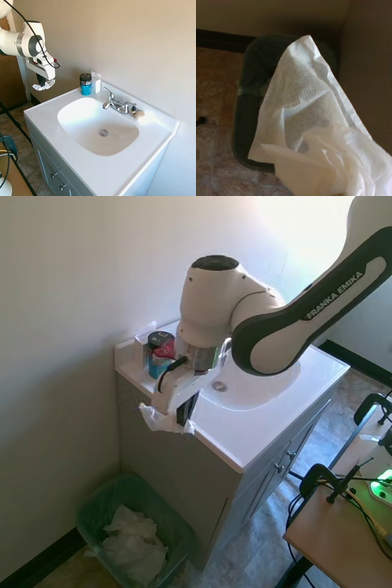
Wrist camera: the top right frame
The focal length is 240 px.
Is pixel (213, 111) farther from the camera than the trash bin at (239, 122), or is it the other way around? pixel (213, 111)
How much further from the camera does pixel (226, 56) appear to be than pixel (264, 47) in mm? Leave out the unit. 370
Can you tell how far pixel (215, 123) is from the camera in mm? Leave out the unit. 1038
What's the distance to pixel (204, 33) from the camera position in mm? Leave out the unit. 1034
How far away from the viewer does pixel (236, 117) sit in mm? Leave out the unit. 658
Judge whether pixel (211, 162) lies more than 2000 millimeters away from the camera. (Y/N) N.
Checking: how far is pixel (264, 47) from pixel (215, 123) in mm? Leave out the unit. 497
